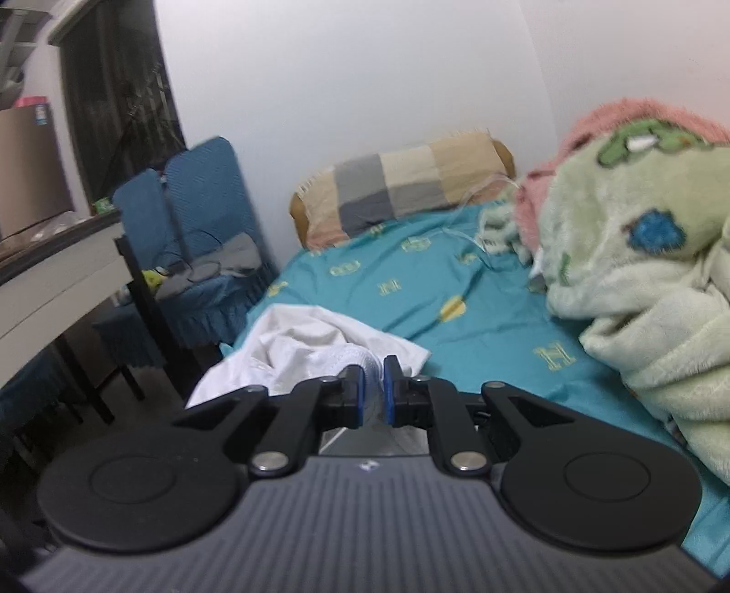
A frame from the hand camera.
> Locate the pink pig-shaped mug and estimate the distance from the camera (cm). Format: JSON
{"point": null, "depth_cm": null}
> I want to know how far the spot at pixel (417, 241) is from the camera. Use cm. Format: JSON
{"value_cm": 86.1}
> Quick one: depth of the spot at pixel (522, 174) (cm)? Format: JSON
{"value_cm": 121.7}
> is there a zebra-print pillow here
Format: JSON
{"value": false}
